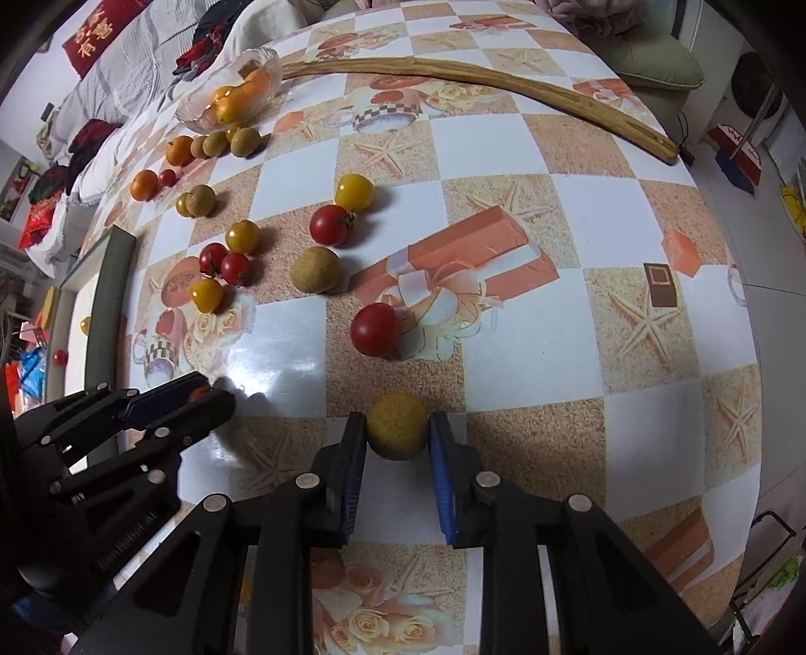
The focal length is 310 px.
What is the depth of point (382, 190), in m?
0.168
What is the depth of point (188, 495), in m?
0.156
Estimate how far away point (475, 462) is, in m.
0.086
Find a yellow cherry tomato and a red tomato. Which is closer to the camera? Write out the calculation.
Yellow cherry tomato: at (353, 189), depth ~ 15.1 cm
Red tomato: at (376, 326), depth ~ 13.1 cm
Compare the depths: 13.1 < 15.1
Closer: red tomato
